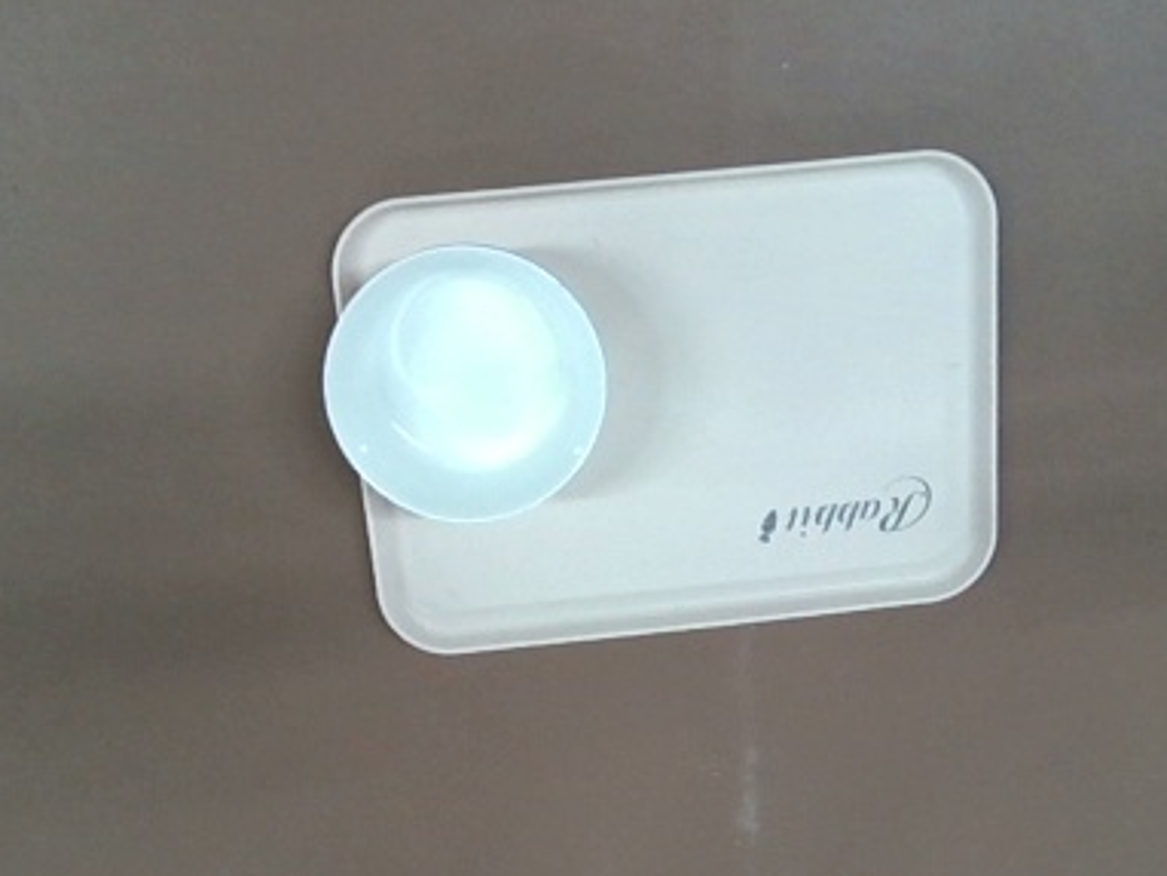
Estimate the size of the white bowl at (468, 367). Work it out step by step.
True size ≈ 11.8 cm
Opposite edges: (325, 383), (603, 383)
Apparent size = 603 − 325 = 278 px
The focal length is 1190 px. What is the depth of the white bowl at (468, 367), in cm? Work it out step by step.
Distance from the camera = focal length × true size ÷ apparent size = 1190 × 11.8 ÷ 278 = 50.5 cm
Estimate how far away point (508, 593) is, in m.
0.585
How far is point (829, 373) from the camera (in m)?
0.567
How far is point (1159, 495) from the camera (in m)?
0.594
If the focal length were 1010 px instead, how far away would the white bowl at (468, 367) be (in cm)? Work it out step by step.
Distance from the camera = focal length × true size ÷ apparent size = 1010 × 11.8 ÷ 278 = 42.9 cm
